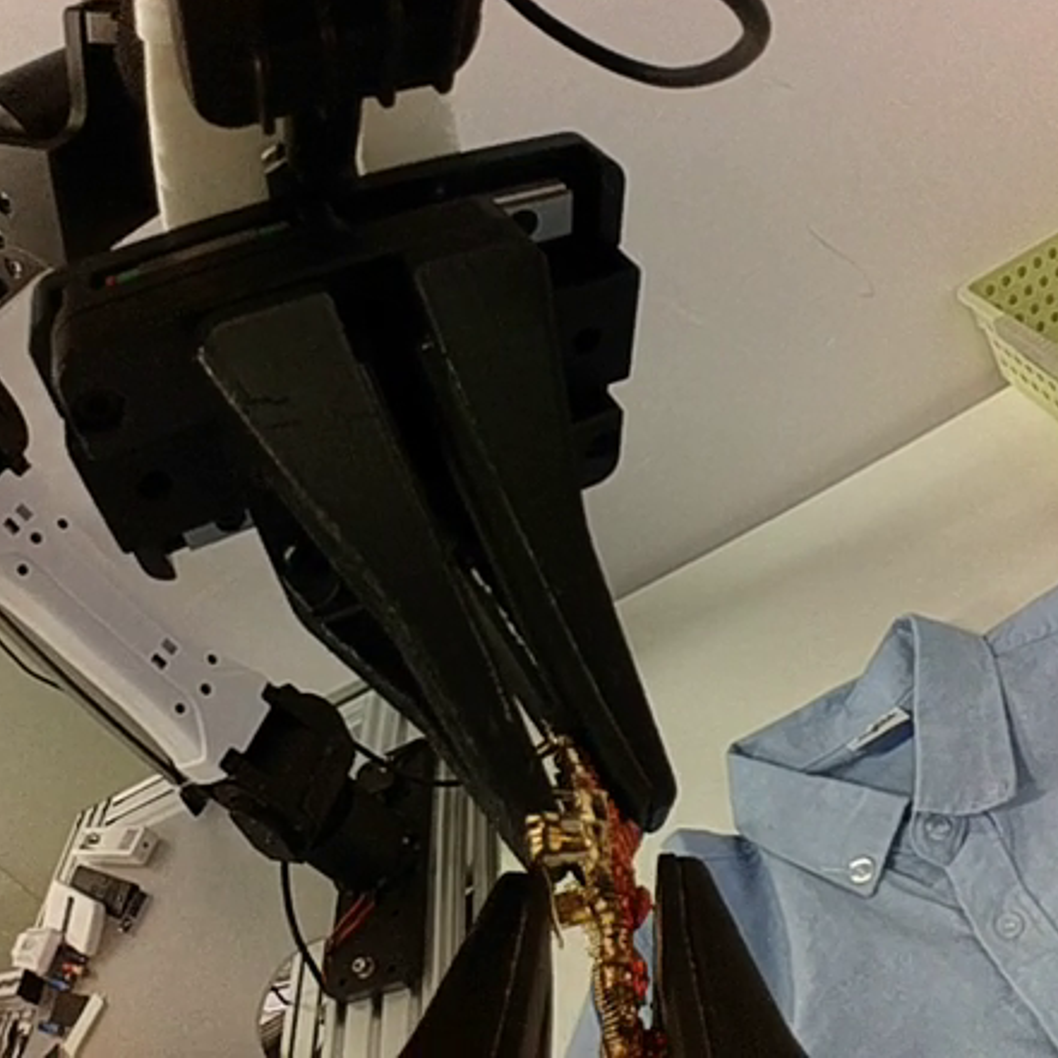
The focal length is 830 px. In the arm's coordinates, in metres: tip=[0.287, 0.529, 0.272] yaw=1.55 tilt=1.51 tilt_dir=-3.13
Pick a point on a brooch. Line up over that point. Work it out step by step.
Brooch: pixel (591, 862)
Spot straight below the gripper: (592, 904)
Offset right in the picture ≈ 0.009 m
Offset up in the picture ≈ -0.005 m (measured parallel to the ground, though from here the point appears above the landing spot)
Picture right, in the arm's axes = (cos(yaw), sin(yaw)) = (cos(1.55), sin(1.55)) = (0.021, 1.000)
Picture up, in the arm's axes = (-sin(yaw), cos(yaw)) = (-1.000, 0.021)
Move = offset right * picture right + offset up * picture up = 0.009 * (0.021, 1.000) + (-0.005) * (-1.000, 0.021) = (0.005, 0.009) m
New position = tip + move = (0.287, 0.529) + (0.005, 0.009) = (0.292, 0.538) m
Length of the move = sqrt(0.005^2 + 0.009^2) = 0.010 m
Already lined up (within 0.02 m)? 0.010 < 0.02, so yes
